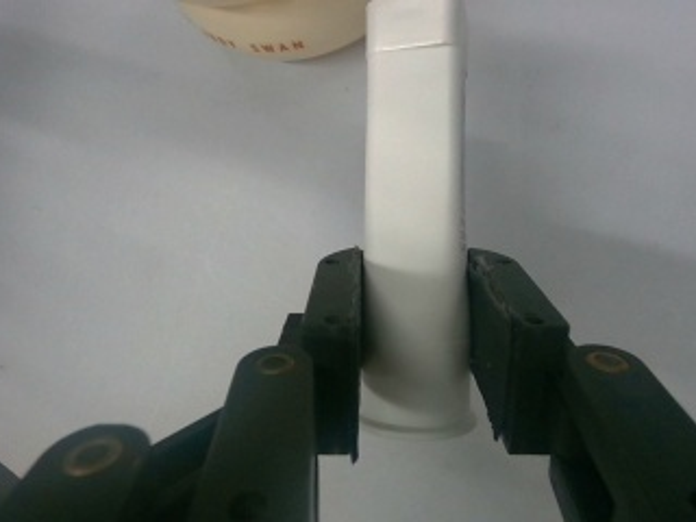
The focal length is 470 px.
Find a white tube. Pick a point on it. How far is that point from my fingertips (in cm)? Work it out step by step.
Where the fingertips would meet: at (410, 287), depth ~ 11.2 cm
White tube: at (414, 207), depth ~ 8.1 cm
Ahead = object depth - fingertip depth = 8.1 - 11.2 = -3.1 cm
Right of the fingertips ~ -0.2 cm
Down from the fingertips ~ -1.6 cm
Straight-line distance = sqrt(ahead**2 + right**2 + down**2) = sqrt((-3.1)**2 + (-0.2)**2 + (-1.6)**2) = 3.5 cm
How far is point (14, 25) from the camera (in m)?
0.22
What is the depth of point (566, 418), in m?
0.07
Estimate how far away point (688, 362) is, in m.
0.12
